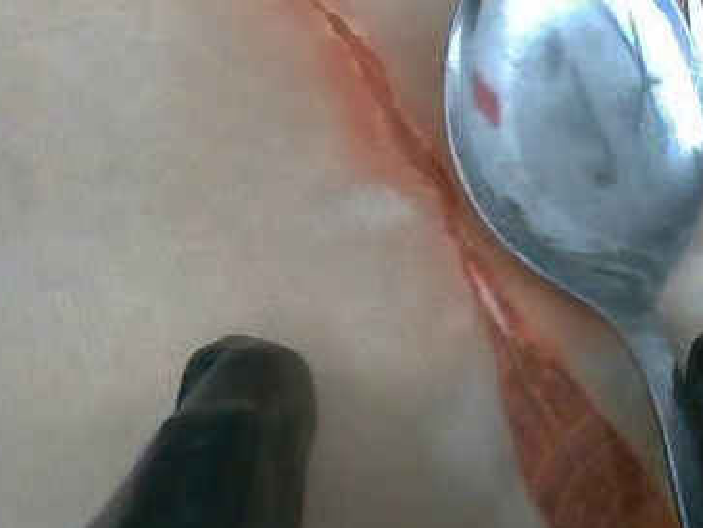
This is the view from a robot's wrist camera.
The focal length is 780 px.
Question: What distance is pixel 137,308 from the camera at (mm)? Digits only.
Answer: 109

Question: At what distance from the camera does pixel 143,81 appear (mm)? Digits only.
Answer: 123

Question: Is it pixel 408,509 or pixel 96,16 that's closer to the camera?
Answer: pixel 408,509

